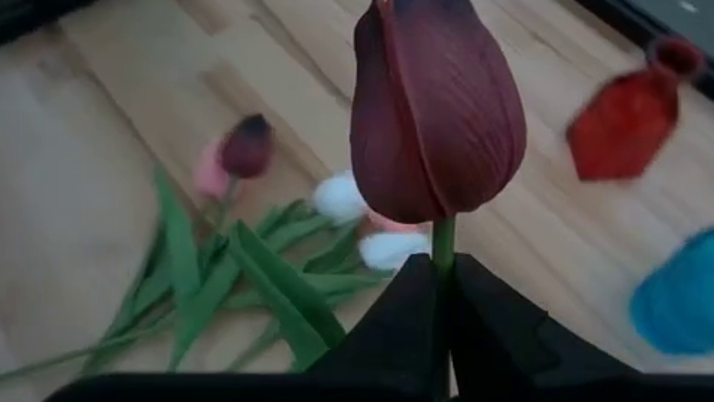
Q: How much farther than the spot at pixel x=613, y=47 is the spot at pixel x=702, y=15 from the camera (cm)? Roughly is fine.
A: 111 centimeters
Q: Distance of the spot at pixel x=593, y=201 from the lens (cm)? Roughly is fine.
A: 35 centimeters
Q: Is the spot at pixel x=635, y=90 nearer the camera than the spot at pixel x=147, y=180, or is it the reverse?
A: the spot at pixel x=635, y=90
